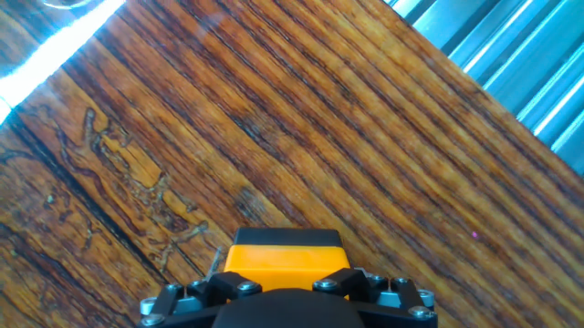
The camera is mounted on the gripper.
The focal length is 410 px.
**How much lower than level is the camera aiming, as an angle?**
about 87 deg

